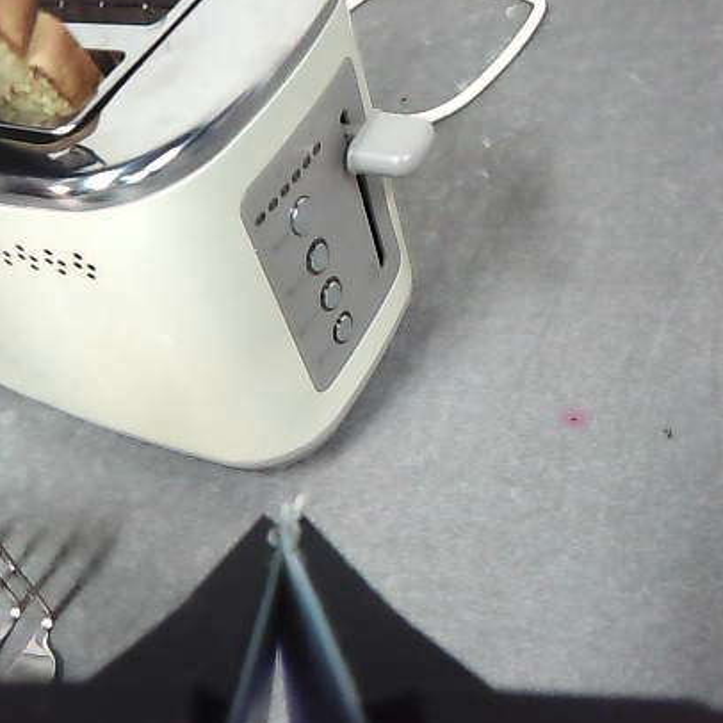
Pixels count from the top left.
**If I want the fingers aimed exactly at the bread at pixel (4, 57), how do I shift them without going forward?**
8.9 cm to the left, 7.4 cm up

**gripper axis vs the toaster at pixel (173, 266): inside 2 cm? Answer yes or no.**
No

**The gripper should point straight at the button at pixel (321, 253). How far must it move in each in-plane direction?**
1.0 cm to the right, 0.5 cm up

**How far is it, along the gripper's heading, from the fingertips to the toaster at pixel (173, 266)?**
Approximately 14.1 cm

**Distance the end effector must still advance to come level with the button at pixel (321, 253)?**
Approximately 18.5 cm

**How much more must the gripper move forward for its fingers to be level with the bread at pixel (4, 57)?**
Approximately 15.1 cm

